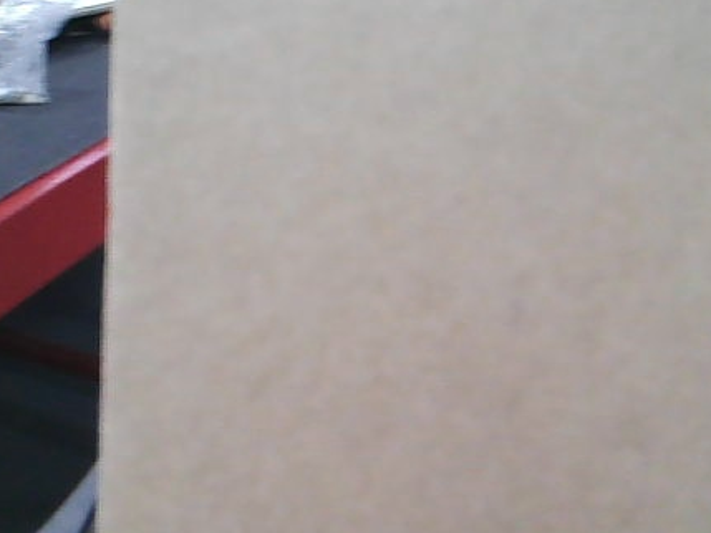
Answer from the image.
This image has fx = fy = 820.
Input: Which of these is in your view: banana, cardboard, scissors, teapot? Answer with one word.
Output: Cardboard
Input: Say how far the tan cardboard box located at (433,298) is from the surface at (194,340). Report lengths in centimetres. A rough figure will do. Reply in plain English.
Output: Roughly 2 cm.
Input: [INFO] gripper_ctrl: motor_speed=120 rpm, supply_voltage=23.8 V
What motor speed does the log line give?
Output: 120 rpm
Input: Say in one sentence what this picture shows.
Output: A tan, cardboard-like surface blocks most of the view, with a red-edged dark surface and a shiny silvery item visible on the left.
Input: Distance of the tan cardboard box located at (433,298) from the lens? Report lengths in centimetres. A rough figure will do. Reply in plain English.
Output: The depth is 7 cm.
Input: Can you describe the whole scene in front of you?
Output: A plain tan surface that looks like cardboard fills most of the view, very close to the camera and slightly blurry. To its left is part of a dark-topped table or shelf with a red edge, with something silvery and shiny lying on top. Below the red edge it is dark.
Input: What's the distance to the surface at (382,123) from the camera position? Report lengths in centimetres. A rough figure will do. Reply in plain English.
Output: That's 7 cm.
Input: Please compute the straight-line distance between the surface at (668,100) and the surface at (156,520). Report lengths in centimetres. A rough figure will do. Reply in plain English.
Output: roughly 5 cm
